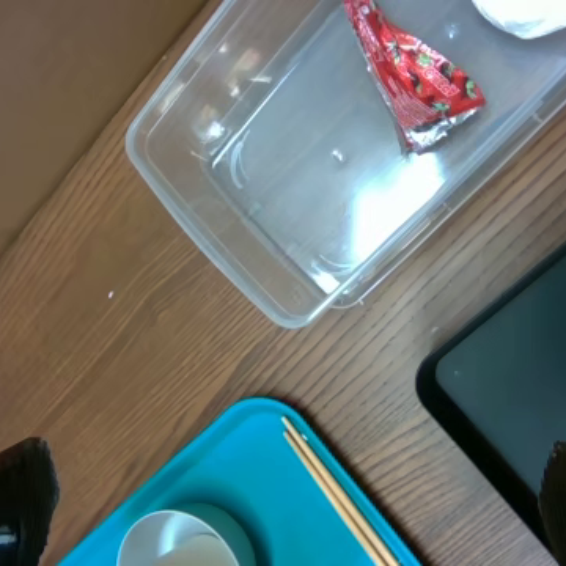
After the wrist spins the camera 180 degrees about its viewing axis, where does the red wrapper at (431, 93) appear, left or right?
Left.

Cropping away the half of the image with the red wrapper at (431, 93), which half would be kept, right or left?
Left.

